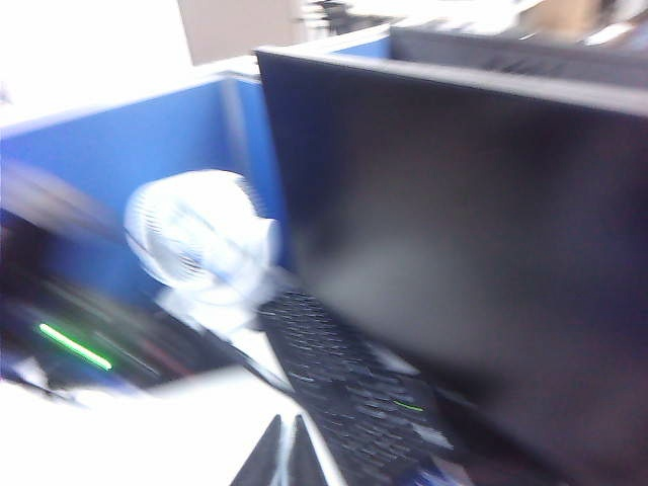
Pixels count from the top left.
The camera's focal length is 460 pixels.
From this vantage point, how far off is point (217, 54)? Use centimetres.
185.6 cm
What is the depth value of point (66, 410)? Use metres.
0.798 m
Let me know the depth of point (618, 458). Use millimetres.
395 mm
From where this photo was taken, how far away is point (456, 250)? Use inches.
16.7 in
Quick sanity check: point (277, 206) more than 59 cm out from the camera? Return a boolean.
True
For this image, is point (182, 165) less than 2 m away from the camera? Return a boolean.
True
